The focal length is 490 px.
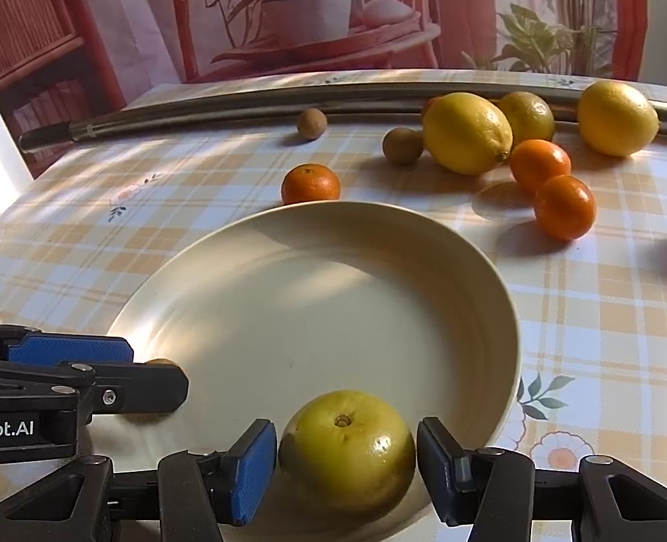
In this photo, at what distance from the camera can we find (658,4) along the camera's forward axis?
0.992m

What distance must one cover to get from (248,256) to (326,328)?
0.073m

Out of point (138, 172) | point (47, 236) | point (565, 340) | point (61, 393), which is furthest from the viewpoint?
point (138, 172)

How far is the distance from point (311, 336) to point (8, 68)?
715mm

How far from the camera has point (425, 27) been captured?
76.8 centimetres

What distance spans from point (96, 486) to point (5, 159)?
4.710 feet

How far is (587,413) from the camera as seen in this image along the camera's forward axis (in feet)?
0.602

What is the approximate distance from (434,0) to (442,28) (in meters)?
0.057

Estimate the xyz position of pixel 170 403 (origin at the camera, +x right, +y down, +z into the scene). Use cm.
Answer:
(-6.4, 5.1, 18.1)

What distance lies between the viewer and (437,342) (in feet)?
0.731

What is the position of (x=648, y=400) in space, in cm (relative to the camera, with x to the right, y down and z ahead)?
(13.8, 5.4, 18.0)

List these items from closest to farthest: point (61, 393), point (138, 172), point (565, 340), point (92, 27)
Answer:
point (61, 393)
point (565, 340)
point (138, 172)
point (92, 27)

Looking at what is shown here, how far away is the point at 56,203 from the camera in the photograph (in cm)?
44.2

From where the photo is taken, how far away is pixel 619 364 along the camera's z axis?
19.7 centimetres

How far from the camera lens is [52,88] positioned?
65.5 centimetres

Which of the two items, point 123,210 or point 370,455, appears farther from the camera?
point 123,210

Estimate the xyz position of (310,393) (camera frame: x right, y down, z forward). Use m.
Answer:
(-0.010, 0.055, 0.216)

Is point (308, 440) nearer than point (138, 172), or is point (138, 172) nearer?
point (308, 440)

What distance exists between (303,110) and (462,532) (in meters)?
0.381

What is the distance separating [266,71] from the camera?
75.4 cm

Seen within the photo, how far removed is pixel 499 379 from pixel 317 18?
694mm

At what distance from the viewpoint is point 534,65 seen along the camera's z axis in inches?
33.34

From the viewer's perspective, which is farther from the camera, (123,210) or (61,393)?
(123,210)
